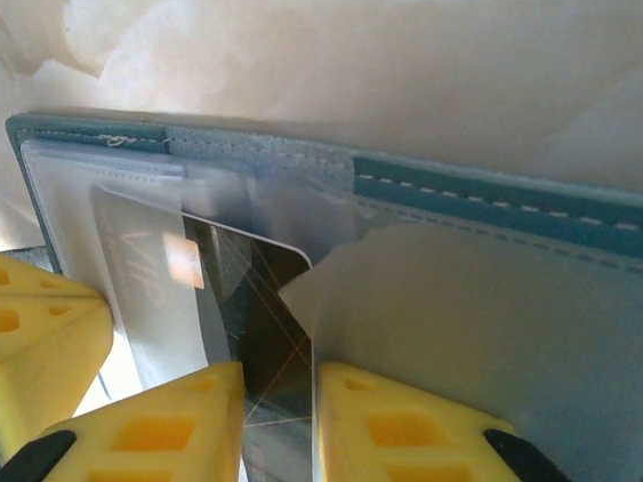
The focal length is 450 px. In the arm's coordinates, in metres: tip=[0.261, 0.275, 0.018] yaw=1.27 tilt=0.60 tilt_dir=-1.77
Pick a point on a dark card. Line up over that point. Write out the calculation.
Dark card: pixel (255, 311)
Spot straight below the gripper: (282, 380)
Offset right in the picture ≈ -0.008 m
Offset up in the picture ≈ 0.014 m
Picture right, in the arm's axes = (cos(yaw), sin(yaw)) = (cos(1.27), sin(1.27)) = (0.296, 0.955)
Picture up, in the arm's axes = (-sin(yaw), cos(yaw)) = (-0.955, 0.296)
Move = offset right · picture right + offset up · picture up = -0.008 · (0.296, 0.955) + 0.014 · (-0.955, 0.296) = (-0.016, -0.003) m
Target = tip + move = (0.261, 0.275) + (-0.016, -0.003) = (0.245, 0.272) m
Length of the move = √((-0.016)² + (-0.003)²) = 0.016 m
Lined up before the move (within 0.02 m)? 0.016 < 0.02, so yes
